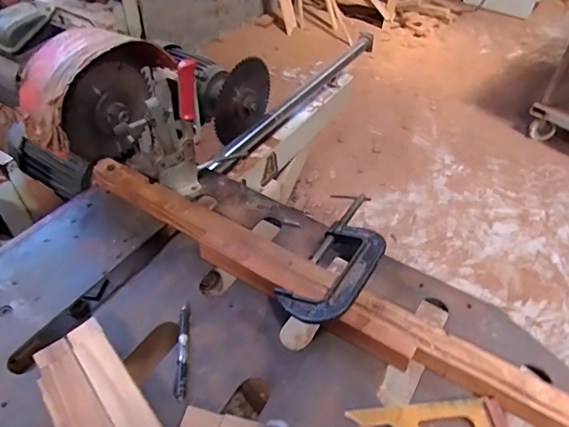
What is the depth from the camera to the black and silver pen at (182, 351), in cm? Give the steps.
Edges: (187, 302), (178, 400)
Actual size across the line of sight ≈ 13.2 cm
Size in pixels = sqrt((187 - 178)^2 + (400 - 302)^2) = 98 px
Focal length ≈ 450 px
Depth = focal length * actual size / size in pixels = 450 * 13.2 / 98 = 60.6 cm
